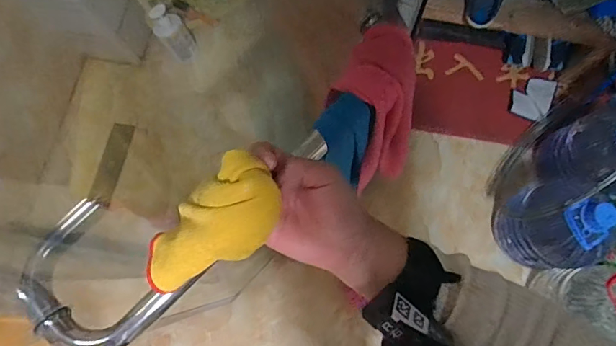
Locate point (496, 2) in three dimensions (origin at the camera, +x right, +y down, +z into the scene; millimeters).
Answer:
(542, -490, 1181)

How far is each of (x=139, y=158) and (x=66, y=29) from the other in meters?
0.452

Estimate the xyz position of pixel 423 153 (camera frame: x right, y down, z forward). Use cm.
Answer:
(40.7, -6.8, 148.5)

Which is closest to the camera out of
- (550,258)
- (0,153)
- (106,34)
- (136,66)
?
(550,258)

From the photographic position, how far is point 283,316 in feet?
4.525

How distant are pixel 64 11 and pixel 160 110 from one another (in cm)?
43.0

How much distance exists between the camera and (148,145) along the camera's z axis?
153.3cm

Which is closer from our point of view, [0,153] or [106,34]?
[0,153]

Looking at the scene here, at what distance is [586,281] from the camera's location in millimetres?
1166

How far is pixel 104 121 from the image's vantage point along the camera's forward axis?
1.555 m

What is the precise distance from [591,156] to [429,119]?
1.963 ft

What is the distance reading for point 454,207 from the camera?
1.447 meters

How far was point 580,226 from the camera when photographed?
1.015 meters

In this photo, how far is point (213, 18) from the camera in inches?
61.69

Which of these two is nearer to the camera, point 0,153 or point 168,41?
point 0,153

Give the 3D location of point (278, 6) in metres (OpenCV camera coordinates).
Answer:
(-0.107, -0.615, 1.562)

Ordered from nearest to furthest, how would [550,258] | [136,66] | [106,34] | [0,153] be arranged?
1. [550,258]
2. [0,153]
3. [106,34]
4. [136,66]

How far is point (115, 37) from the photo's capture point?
146.6cm

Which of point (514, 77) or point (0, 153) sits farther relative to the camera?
point (514, 77)

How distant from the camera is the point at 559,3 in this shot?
1.251m

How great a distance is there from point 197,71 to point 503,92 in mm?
1133

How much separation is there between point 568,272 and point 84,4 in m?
1.608

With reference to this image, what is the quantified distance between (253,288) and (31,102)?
34.75 inches
